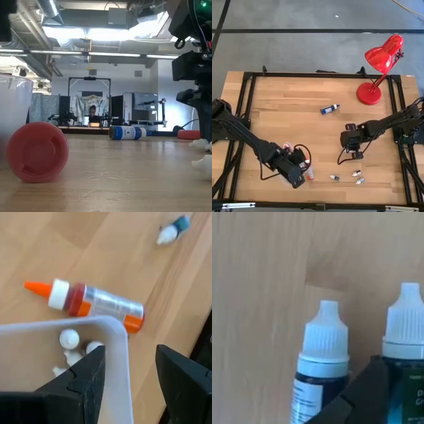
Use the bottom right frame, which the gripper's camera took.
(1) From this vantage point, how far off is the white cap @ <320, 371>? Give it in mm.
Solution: 101 mm
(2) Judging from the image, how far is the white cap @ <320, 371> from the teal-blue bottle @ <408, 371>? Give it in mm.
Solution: 28 mm
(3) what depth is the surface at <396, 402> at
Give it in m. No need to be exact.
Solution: 0.09 m
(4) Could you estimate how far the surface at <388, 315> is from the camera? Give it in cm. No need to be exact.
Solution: 10 cm
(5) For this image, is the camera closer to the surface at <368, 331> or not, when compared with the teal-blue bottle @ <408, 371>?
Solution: no
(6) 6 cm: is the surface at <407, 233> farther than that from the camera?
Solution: yes
